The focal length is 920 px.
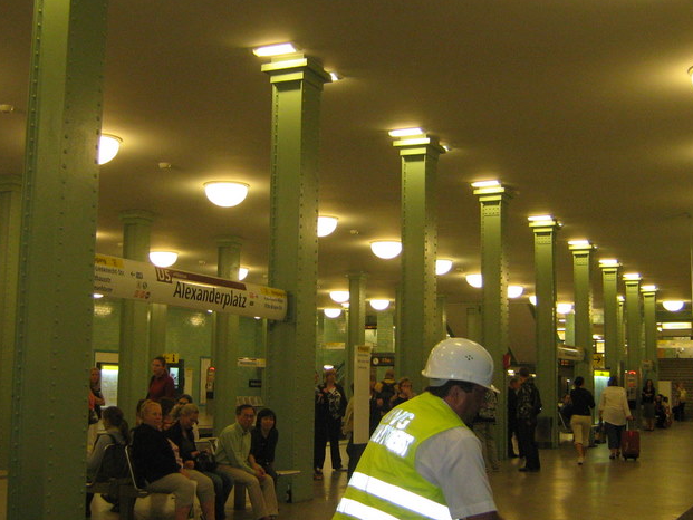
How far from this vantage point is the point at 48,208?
743cm

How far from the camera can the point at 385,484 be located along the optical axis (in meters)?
3.10

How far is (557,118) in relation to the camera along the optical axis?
13709mm

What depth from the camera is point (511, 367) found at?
25792 mm

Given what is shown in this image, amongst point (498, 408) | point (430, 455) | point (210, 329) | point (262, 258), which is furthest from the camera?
point (210, 329)

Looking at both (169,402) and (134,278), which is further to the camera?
(169,402)

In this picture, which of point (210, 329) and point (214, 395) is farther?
point (210, 329)

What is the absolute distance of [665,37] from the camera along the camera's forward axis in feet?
34.5

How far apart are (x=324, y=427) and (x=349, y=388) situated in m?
20.2

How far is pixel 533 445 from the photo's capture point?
1555 cm

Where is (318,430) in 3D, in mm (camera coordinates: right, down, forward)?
(-436, 2658, 14224)

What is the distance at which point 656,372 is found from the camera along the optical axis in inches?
1393

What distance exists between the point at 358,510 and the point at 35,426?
4843 millimetres

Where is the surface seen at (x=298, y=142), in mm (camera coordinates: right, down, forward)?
(-581, -1422, 11091)

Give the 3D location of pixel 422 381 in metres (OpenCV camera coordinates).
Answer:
(1.20, 1.92, 14.50)

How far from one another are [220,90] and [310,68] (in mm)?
1819

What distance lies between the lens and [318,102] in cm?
1149

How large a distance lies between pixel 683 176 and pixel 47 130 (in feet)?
43.5

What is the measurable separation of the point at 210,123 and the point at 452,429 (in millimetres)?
11749

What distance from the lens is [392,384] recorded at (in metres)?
15.0

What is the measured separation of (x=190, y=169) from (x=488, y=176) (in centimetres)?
564

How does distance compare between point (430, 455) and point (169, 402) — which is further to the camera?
point (169, 402)

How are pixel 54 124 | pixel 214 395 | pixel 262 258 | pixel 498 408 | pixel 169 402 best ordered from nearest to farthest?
pixel 54 124, pixel 169 402, pixel 498 408, pixel 214 395, pixel 262 258
